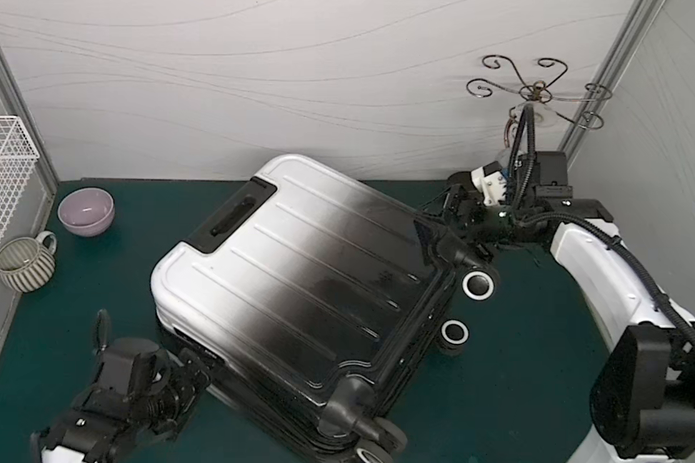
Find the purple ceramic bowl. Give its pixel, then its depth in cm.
(86, 211), 114.2 cm
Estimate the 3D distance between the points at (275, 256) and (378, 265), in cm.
16.3
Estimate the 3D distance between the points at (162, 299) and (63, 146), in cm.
55.3
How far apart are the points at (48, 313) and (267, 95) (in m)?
0.63
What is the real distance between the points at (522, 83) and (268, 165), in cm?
50.0
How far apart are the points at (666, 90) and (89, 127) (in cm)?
111.7
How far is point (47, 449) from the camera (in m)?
0.56
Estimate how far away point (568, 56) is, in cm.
102.6
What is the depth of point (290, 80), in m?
1.09
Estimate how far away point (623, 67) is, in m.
1.01
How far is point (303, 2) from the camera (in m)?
0.94
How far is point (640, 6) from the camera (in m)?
0.93
